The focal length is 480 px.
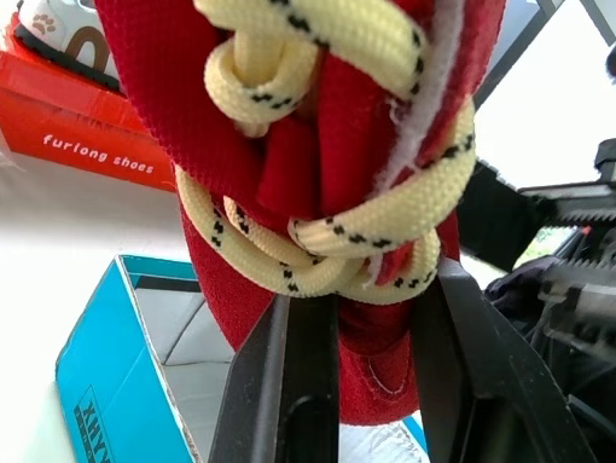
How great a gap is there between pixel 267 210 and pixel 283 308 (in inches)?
0.63

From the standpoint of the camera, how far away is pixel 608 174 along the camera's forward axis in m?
0.124

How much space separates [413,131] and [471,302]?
32mm

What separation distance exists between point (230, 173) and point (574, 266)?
0.094 metres

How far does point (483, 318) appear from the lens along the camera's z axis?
0.229 feet

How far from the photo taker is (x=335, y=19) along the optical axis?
0.050 meters

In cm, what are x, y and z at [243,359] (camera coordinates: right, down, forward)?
(-0.9, 1.8, 6.8)

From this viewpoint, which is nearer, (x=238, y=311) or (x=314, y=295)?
(x=314, y=295)

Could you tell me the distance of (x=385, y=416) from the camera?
0.106m

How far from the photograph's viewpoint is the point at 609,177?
4.84 inches

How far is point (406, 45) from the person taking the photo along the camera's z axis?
0.053 metres

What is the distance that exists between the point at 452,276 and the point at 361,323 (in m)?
0.017

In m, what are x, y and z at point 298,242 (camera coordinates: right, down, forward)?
(-0.001, 0.001, 0.063)

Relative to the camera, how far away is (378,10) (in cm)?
5.1

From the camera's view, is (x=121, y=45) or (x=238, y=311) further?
(x=238, y=311)

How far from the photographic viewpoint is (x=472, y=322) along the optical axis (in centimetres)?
6.8

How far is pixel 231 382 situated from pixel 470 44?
53mm

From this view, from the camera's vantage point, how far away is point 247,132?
6.1 cm

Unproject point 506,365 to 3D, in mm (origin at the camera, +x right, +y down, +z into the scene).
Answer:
(27, 18, 62)

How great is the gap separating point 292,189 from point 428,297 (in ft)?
0.102
